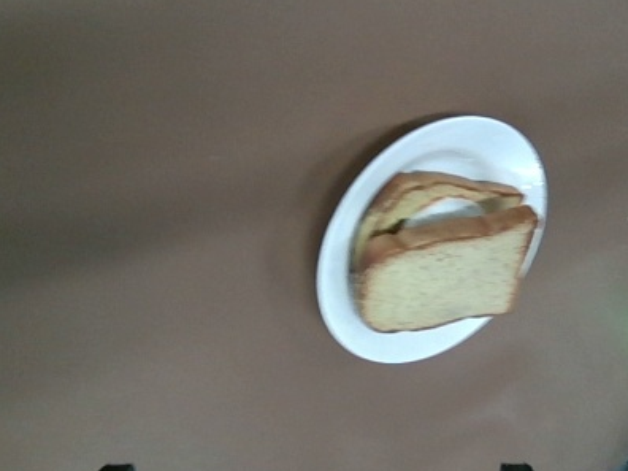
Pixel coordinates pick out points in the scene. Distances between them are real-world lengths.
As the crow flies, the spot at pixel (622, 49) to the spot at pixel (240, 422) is 474 mm.
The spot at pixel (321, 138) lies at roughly 441 mm from the camera.
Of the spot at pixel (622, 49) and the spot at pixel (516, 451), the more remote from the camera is the spot at pixel (516, 451).
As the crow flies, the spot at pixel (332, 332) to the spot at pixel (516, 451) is 418 mm.
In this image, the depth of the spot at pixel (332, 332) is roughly 486 mm.
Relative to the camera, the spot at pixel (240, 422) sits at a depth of 520 mm.
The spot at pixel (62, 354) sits 420 mm from the camera.
